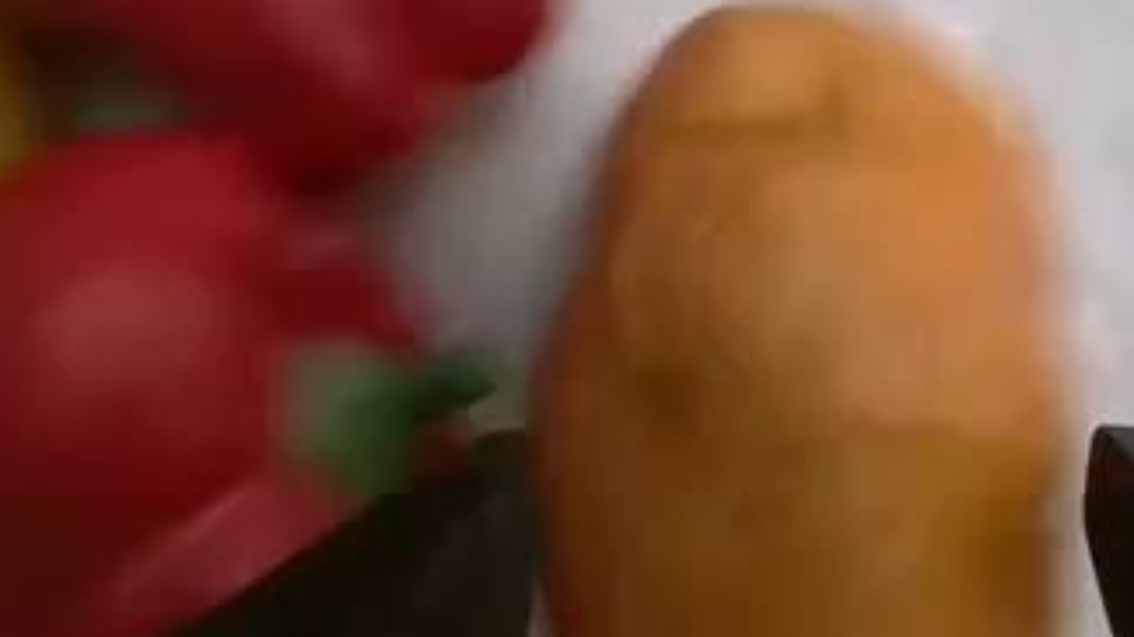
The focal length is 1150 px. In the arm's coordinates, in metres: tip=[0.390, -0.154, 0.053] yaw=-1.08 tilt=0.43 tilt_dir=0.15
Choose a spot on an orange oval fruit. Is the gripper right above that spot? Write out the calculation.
Orange oval fruit: at (796, 477)
Where the gripper would land: (809, 485)
Offset right in the image ~ -0.001 m
Offset up in the image ~ 0.000 m
Image right, in the arm's axes = (cos(yaw), sin(yaw)) = (cos(-1.08), sin(-1.08)) = (0.471, -0.882)
Image up, in the arm's axes = (-sin(yaw), cos(yaw)) = (0.882, 0.471)
Move = offset right * image right + offset up * image up = -0.001 * (0.471, -0.882) + 0.000 * (0.882, 0.471) = (0.000, 0.001) m
New position = tip + move = (0.390, -0.154) + (0.000, 0.001) = (0.390, -0.153) m
Length of the move = sqrt(0.000**2 + 0.001**2) = 0.001 m
Lined up (within 0.02 m)? 0.001 < 0.02, so yes
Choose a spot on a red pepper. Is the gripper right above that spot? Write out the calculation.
Red pepper: at (47, 442)
Where the gripper would land: (809, 485)
Offset right in the image ~ -0.067 m
Offset up in the image ~ 0.005 m
Image right, in the arm's axes = (cos(yaw), sin(yaw)) = (cos(-1.08), sin(-1.08)) = (0.471, -0.882)
Image up, in the arm's axes = (-sin(yaw), cos(yaw)) = (0.882, 0.471)
Move = offset right * image right + offset up * image up = -0.067 * (0.471, -0.882) + 0.005 * (0.882, 0.471) = (-0.027, 0.061) m
New position = tip + move = (0.390, -0.154) + (-0.027, 0.061) = (0.363, -0.093) m
Length of the move = sqrt((-0.027)**2 + 0.061**2) = 0.067 m
Lined up (within 0.02 m)? 0.067 >= 0.02, so no
